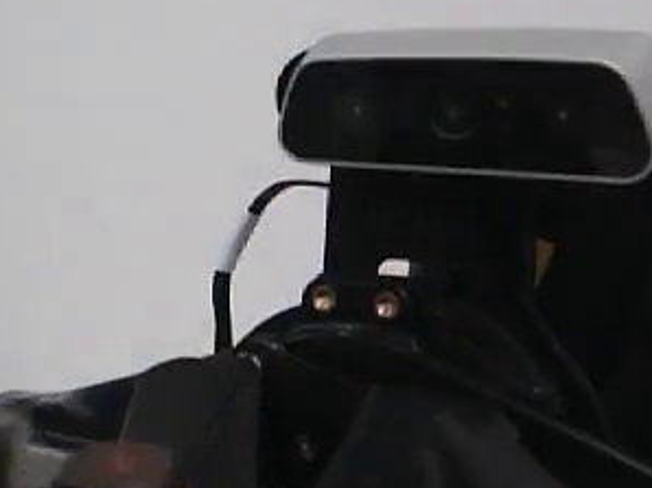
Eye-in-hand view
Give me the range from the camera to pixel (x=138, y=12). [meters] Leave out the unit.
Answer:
0.669
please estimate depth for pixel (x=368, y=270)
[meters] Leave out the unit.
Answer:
0.221
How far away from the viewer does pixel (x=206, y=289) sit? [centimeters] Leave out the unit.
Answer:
74.0
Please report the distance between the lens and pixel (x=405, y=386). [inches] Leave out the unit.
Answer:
7.4
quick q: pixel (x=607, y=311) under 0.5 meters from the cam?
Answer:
yes
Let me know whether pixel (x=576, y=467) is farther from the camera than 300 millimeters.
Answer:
no
